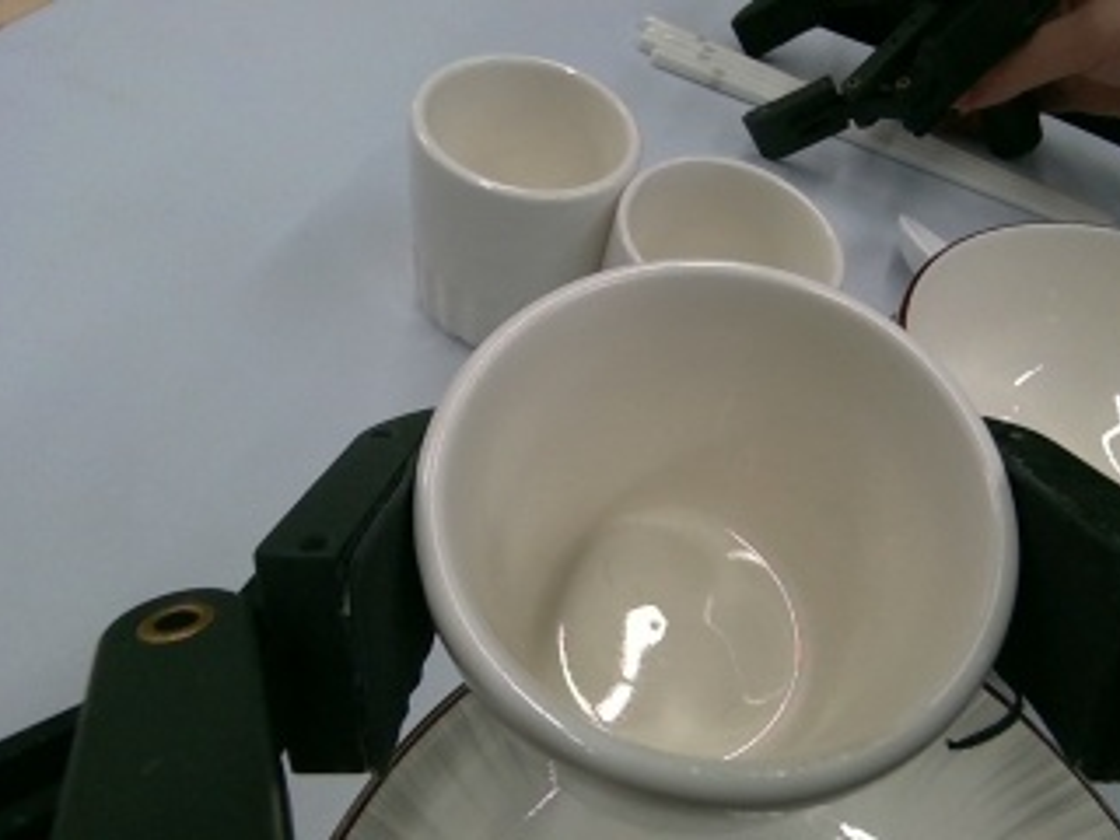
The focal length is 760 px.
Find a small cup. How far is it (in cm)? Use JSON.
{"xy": [526, 145], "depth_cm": 23.6}
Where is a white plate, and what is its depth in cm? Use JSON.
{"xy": [474, 785], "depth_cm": 15.3}
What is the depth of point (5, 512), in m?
0.188
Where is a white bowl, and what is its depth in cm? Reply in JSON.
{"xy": [1118, 341], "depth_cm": 20.7}
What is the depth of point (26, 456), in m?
0.197
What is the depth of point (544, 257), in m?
0.202
